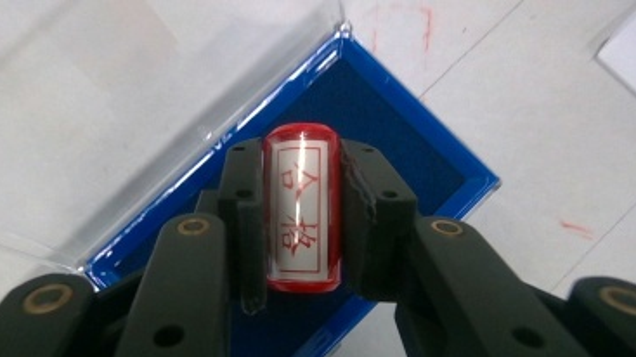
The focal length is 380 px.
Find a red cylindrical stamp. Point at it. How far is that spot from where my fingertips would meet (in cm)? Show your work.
Where the fingertips would meet: pixel (290, 191), depth ≈ 10.8 cm
Red cylindrical stamp: pixel (300, 144), depth ≈ 9.8 cm
Ahead = object depth − fingertip depth = 9.8 − 10.8 = -1.0 cm
Right of the fingertips ≈ 0.2 cm
Down from the fingertips ≈ -1.2 cm
Total distance = √(ahead² + right² + down²) = √((-1.0)² + 0.2² + (-1.2)²) = 1.6 cm
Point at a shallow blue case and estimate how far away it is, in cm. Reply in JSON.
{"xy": [342, 92], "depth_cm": 14.2}
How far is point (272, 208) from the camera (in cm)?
9.9
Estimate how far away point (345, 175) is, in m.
0.100
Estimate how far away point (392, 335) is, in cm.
14.8
